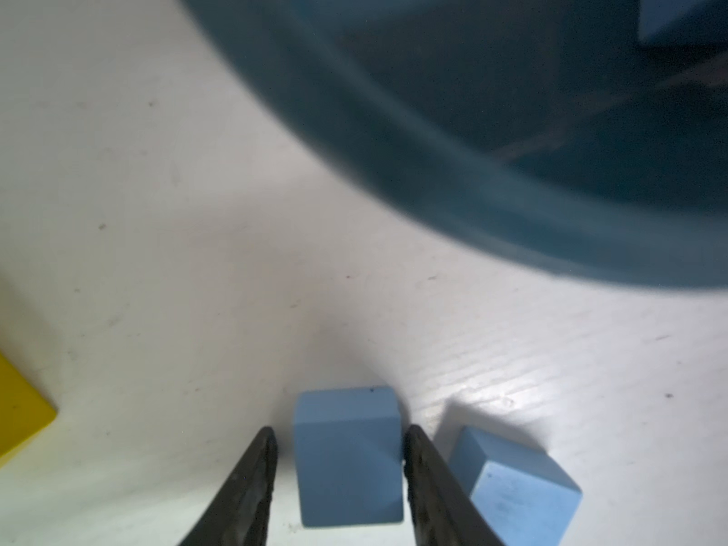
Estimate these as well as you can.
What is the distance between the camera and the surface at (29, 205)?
about 8.0 cm
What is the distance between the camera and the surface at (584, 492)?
about 10.4 cm
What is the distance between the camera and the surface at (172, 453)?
about 9.4 cm
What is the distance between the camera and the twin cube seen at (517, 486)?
about 8.7 cm
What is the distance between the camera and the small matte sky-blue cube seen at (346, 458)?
about 8.5 cm
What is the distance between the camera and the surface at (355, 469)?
about 8.5 cm
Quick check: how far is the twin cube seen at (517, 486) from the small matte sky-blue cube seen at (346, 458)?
about 4.7 cm
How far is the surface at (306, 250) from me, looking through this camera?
about 8.7 cm
